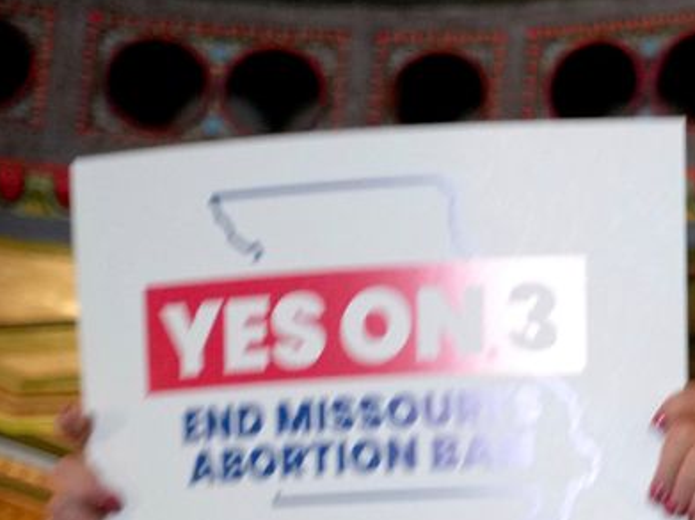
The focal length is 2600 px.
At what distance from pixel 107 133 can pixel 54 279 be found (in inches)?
21.1

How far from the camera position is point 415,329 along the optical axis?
219cm

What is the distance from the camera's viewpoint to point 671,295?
6.93ft

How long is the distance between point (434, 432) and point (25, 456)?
25.0ft

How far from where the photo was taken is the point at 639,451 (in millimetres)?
2071

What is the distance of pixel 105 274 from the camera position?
7.61ft

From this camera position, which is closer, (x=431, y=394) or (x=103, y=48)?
(x=431, y=394)

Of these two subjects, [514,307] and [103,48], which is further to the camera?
[103,48]

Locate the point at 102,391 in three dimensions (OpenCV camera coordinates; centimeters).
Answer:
(-22, 12, 231)

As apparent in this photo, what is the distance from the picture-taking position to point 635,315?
83.3 inches

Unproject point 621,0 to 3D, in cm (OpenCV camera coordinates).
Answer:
(80, -75, 758)

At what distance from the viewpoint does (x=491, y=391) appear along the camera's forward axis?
2155mm

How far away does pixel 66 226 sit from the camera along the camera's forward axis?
7.45 meters

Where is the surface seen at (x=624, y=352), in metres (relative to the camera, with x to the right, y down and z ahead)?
(0.22, 0.07, 2.11)

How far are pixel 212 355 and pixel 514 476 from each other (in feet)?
1.00

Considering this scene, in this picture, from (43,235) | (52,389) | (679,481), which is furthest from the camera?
(52,389)

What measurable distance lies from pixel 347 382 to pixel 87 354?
0.84ft

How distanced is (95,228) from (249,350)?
19 centimetres

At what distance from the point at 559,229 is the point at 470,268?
0.08 m

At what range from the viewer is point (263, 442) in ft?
7.30

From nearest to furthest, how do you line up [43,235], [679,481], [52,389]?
[679,481]
[43,235]
[52,389]

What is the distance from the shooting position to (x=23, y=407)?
9333 millimetres

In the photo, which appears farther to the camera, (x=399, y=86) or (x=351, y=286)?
(x=399, y=86)
